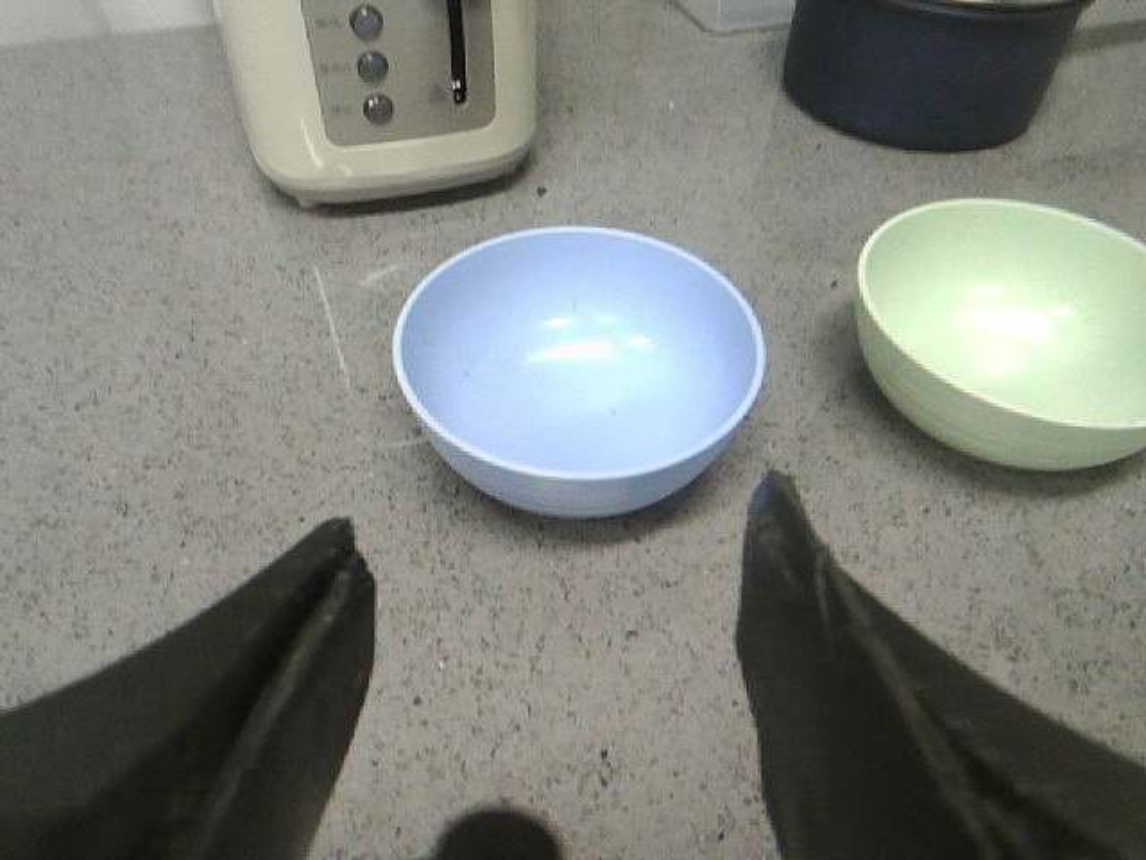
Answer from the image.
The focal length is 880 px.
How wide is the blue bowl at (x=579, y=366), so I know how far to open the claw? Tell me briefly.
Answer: The blue bowl at (x=579, y=366) measures 12.7 centimeters across.
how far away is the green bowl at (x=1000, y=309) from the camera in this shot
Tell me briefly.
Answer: Relative to the camera, the green bowl at (x=1000, y=309) sits at a depth of 38.1 centimeters.
